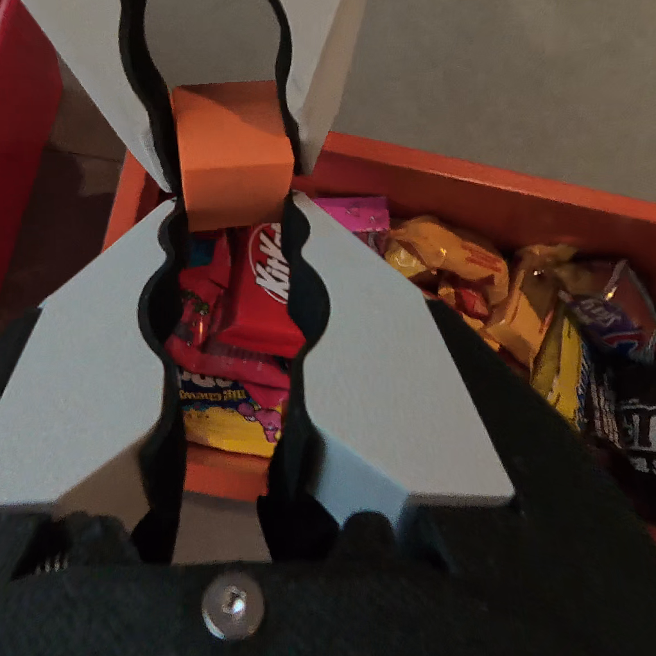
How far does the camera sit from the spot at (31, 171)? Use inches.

9.1

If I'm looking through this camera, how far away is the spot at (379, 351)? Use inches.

3.5

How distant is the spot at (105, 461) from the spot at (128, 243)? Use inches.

2.1

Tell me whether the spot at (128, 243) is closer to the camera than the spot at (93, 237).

Yep

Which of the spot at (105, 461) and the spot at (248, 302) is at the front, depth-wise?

spot at (105, 461)

